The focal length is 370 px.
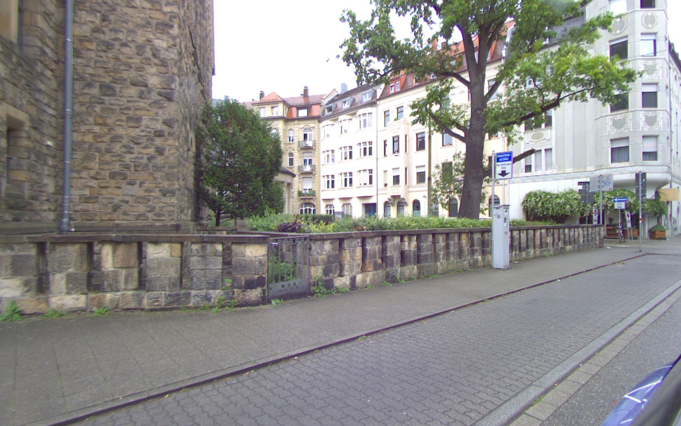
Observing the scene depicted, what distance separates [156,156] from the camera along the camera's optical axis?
8.39 meters

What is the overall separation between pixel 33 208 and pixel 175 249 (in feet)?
11.7

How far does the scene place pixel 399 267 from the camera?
8162 millimetres

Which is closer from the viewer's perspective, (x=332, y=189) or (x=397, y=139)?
(x=397, y=139)

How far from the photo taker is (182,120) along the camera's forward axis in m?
9.52

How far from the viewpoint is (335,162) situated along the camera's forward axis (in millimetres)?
52750

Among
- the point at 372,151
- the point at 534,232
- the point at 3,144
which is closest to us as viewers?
the point at 3,144

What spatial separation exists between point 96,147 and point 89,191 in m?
0.93

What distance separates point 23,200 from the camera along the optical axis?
6552 millimetres

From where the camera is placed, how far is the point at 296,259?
716 centimetres

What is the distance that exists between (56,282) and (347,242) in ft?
14.9

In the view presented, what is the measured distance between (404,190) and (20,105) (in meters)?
38.2

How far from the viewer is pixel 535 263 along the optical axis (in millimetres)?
11308

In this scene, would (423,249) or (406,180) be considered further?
(406,180)

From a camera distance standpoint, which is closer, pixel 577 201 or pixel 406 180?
pixel 577 201

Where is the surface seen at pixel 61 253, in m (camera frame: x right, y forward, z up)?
(-3.86, 5.11, -0.53)

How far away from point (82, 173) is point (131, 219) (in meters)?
1.34

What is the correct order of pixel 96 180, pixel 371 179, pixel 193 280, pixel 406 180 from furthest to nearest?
pixel 371 179
pixel 406 180
pixel 193 280
pixel 96 180

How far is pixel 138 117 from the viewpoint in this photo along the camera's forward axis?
27.3 feet

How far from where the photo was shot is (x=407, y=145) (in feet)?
141

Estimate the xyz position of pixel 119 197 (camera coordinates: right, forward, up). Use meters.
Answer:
(-4.90, 8.20, 0.32)

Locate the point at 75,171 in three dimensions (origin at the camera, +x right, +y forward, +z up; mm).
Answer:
(-5693, 7954, 845)

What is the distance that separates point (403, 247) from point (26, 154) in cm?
751
